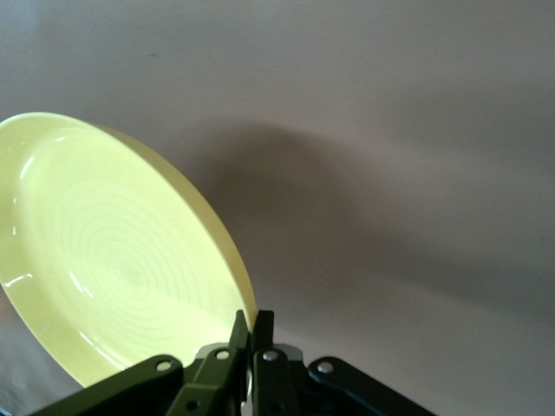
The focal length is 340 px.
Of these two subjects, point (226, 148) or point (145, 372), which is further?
point (226, 148)

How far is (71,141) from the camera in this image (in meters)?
0.16

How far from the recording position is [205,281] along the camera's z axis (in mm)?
164

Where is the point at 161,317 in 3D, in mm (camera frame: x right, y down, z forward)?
(-67, 62, 190)

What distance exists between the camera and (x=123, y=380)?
103 millimetres

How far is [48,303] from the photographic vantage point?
0.22m

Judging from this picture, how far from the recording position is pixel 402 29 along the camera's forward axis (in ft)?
0.61

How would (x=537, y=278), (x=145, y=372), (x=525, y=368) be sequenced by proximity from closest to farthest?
(x=145, y=372)
(x=537, y=278)
(x=525, y=368)

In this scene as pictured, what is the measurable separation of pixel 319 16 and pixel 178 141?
0.473 ft

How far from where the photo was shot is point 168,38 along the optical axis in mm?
241

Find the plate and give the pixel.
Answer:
(114, 269)

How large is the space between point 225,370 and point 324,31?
190 millimetres

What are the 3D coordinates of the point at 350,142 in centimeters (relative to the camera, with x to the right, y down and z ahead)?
(4.7, -4.4, 22.3)

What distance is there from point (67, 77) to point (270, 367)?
1.007 feet

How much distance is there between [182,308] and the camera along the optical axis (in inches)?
7.10

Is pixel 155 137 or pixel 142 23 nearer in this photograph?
pixel 142 23

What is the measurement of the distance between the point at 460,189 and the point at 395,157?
1.74 inches

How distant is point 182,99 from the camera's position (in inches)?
10.13
